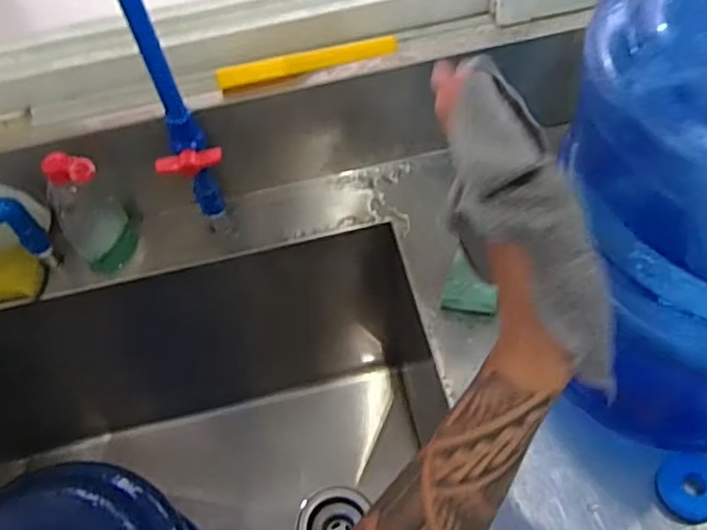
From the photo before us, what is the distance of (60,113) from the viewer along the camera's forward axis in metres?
0.757

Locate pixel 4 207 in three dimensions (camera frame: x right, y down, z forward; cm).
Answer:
(-36.4, -6.0, 69.6)

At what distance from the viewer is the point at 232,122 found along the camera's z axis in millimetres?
805

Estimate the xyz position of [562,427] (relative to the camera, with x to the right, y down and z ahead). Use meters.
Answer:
(0.194, 0.151, 0.620)

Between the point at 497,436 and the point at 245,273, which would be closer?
the point at 497,436

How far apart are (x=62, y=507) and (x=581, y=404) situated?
48.6cm

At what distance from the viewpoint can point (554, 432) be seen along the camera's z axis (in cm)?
62.1

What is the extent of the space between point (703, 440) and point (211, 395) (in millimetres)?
1015

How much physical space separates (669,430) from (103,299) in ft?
3.077

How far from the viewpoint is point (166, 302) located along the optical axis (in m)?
1.313

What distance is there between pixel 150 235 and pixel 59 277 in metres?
0.114

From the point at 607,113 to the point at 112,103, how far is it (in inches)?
22.36

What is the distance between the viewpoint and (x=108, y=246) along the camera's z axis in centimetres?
76.9

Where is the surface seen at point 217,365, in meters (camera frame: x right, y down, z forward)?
(-0.289, 0.213, 1.418)

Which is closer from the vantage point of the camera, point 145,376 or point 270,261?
point 145,376

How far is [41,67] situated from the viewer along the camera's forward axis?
2.427 feet

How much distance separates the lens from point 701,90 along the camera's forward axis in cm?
38.5

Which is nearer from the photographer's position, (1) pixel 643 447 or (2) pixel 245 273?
(1) pixel 643 447

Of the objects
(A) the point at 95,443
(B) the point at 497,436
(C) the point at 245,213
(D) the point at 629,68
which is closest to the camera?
(B) the point at 497,436

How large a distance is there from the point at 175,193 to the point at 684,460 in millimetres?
618

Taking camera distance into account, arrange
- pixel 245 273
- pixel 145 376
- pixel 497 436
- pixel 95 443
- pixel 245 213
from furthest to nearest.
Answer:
pixel 245 273 → pixel 145 376 → pixel 95 443 → pixel 245 213 → pixel 497 436

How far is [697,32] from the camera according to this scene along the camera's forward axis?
15.08 inches

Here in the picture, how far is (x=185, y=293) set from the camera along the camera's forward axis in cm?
134.6
